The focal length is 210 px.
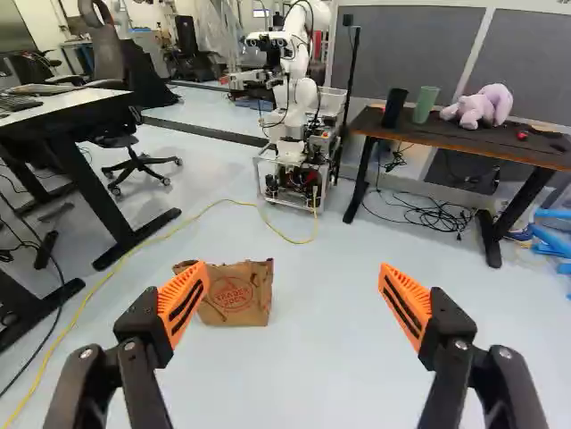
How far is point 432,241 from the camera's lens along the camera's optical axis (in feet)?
4.474

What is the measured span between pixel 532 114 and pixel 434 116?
0.585 m

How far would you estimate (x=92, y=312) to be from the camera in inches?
39.88

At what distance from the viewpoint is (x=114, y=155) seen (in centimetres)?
231.3

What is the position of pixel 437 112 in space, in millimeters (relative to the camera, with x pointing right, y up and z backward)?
(876, 676, -1281)

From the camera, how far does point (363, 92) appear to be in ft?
4.978

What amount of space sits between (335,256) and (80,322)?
130.4 centimetres

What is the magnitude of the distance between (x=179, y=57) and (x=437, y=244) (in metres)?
7.713

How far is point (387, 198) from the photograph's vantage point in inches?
67.60

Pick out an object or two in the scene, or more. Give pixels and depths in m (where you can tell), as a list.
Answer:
- thin yellow cable [211,205]
- pink plush toy [481,106]: 1.073 m
- pale blue-grey floor [308,374]: 0.828 m

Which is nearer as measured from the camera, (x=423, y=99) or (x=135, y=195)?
(x=423, y=99)

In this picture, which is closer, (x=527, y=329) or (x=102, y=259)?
(x=527, y=329)

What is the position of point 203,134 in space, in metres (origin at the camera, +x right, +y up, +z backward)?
(-1.185, 1.183, -2.833)

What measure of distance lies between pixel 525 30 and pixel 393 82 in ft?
2.168

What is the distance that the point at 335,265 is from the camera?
48.05 inches

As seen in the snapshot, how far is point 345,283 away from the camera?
1.135 metres

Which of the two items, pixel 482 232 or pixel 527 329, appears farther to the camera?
pixel 482 232

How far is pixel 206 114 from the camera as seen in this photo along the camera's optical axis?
3.471m
